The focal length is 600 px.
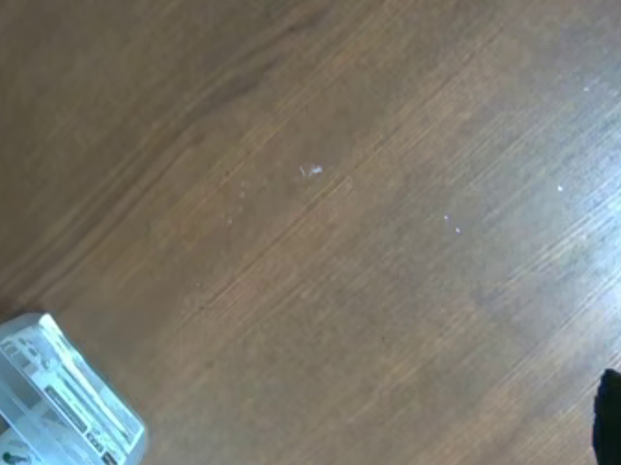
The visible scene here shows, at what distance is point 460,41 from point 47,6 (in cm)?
24.3

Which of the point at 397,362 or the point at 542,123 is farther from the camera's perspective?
the point at 397,362

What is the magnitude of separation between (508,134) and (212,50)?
174 millimetres

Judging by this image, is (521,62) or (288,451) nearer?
(521,62)

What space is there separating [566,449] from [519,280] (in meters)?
0.10

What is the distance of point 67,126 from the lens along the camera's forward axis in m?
0.35

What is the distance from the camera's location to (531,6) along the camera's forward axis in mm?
331

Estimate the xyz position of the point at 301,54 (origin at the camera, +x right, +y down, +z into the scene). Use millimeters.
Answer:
(-6, -102, 339)

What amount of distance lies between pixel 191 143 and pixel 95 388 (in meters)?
0.15

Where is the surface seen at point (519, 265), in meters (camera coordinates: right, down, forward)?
(0.117, 0.018, 0.351)

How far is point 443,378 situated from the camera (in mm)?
363

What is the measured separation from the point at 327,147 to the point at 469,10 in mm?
108

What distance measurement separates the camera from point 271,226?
1.160 feet

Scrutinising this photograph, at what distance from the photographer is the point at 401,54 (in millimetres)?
337

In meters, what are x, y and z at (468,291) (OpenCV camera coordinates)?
(0.089, 0.033, 0.355)

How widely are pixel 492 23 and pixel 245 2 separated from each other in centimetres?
13.8

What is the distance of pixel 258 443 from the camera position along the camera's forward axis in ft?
1.22

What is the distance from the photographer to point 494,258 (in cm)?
35.1

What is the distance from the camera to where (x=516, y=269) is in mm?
352

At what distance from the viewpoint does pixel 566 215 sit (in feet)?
1.14

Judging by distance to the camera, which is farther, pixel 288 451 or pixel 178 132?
pixel 288 451
